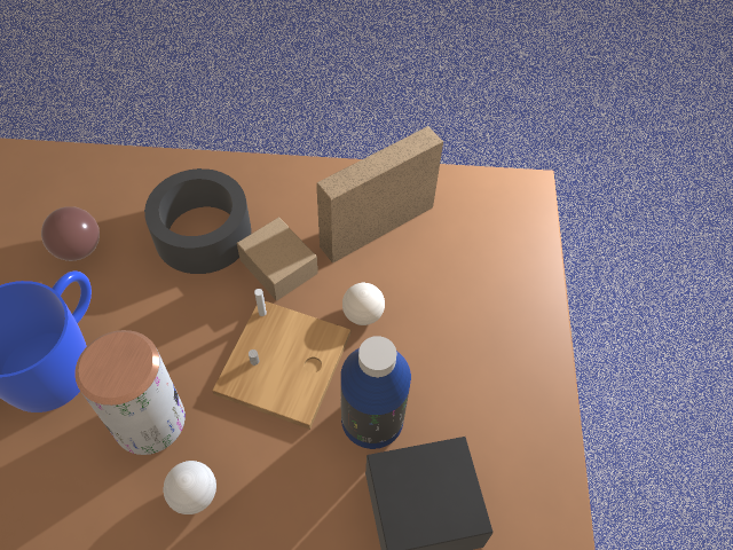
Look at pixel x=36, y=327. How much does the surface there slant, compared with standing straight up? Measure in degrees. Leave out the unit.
8
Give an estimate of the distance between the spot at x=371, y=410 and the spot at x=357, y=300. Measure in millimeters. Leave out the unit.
144
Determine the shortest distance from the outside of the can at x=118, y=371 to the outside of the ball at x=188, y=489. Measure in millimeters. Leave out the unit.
29
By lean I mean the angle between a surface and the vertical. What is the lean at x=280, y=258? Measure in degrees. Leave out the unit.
90
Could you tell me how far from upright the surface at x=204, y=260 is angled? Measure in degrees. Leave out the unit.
0
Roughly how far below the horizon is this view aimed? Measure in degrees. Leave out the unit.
57
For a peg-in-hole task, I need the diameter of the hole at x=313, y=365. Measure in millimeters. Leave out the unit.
17
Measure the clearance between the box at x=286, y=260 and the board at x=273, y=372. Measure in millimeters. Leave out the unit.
9
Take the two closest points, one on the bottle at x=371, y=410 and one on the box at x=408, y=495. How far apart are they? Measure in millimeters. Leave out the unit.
21
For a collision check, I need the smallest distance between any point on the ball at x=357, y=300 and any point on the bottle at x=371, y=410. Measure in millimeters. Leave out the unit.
63
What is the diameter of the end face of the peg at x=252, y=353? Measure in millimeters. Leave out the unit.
9
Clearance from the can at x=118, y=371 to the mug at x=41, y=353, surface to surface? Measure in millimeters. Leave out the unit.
38
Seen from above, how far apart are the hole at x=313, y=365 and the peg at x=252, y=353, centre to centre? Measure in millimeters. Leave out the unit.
57
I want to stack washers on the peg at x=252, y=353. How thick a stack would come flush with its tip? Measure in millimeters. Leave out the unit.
16
